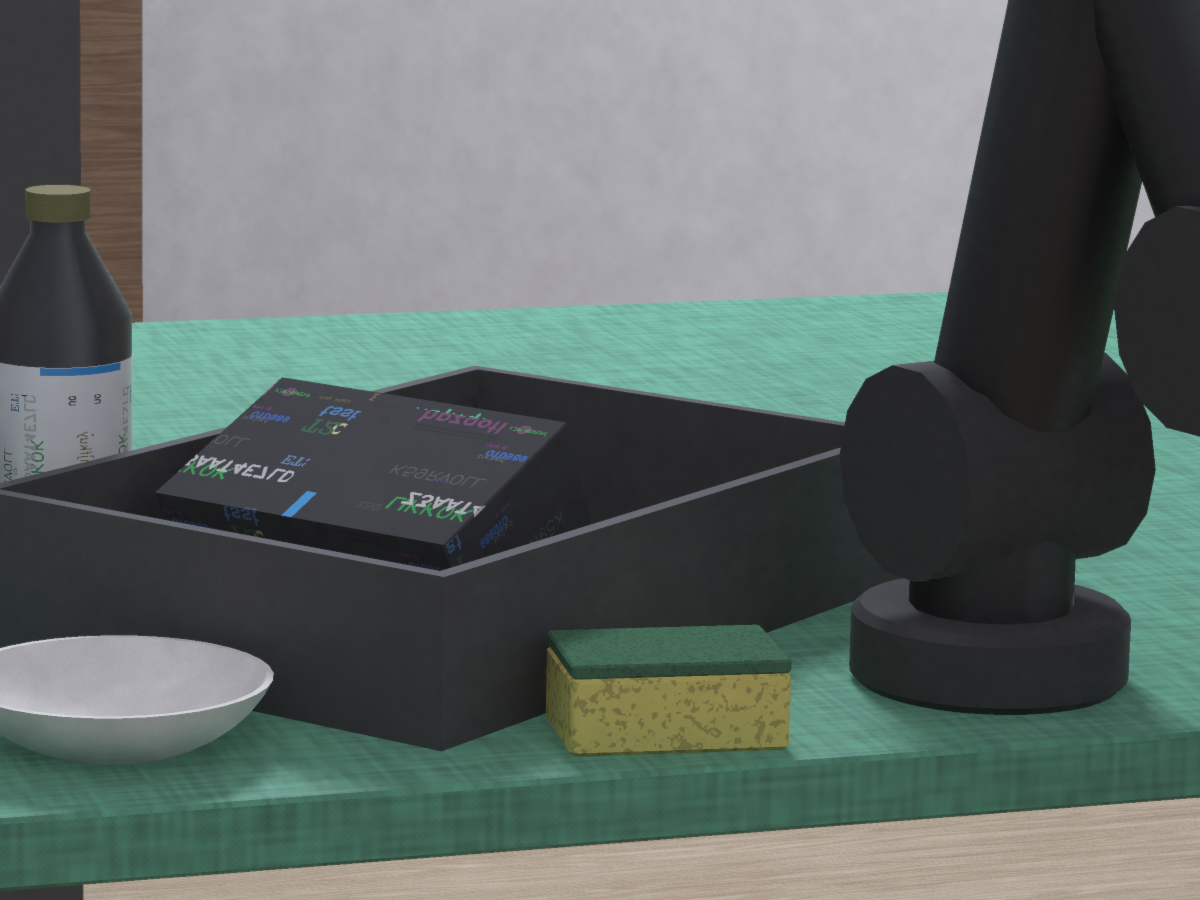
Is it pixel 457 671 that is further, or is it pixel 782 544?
pixel 782 544

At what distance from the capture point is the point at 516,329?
2.793 metres

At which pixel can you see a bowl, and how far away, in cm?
(124, 689), 188.9 cm

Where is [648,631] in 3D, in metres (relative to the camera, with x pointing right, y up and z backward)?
(0.021, -0.078, -1.891)

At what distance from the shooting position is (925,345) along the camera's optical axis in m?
2.768

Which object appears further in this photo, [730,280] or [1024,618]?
[730,280]

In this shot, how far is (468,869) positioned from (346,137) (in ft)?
6.690

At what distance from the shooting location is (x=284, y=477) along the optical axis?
2.002 m

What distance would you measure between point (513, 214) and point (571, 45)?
24.3 centimetres

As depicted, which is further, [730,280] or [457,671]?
[730,280]

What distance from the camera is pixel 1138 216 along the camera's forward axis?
17.100 ft

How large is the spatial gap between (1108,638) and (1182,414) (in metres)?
0.144

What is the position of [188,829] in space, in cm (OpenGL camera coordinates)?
(-16.4, -15.1, -176.3)

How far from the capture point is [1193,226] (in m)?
1.810

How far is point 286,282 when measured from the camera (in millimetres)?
5969

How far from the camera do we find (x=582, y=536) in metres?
1.912

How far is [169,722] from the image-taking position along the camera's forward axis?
5.849ft

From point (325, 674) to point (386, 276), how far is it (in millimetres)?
4012
